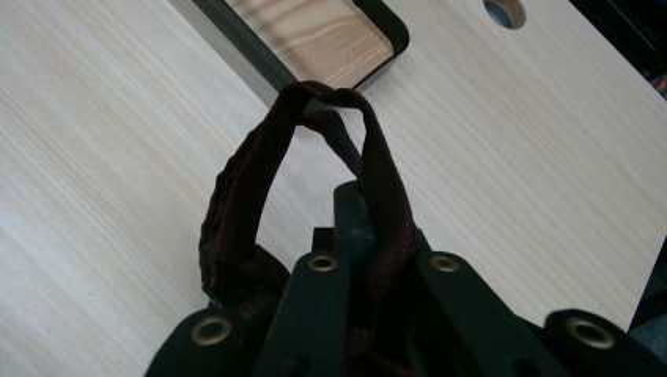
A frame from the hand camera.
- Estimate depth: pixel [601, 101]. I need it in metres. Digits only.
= 0.332
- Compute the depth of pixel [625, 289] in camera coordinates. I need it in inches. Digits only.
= 10.9
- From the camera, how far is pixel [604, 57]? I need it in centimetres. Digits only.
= 35.4
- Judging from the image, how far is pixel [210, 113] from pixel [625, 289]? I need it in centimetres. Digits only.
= 34.8
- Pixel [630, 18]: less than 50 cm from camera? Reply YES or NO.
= NO
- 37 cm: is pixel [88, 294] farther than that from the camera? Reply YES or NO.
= NO
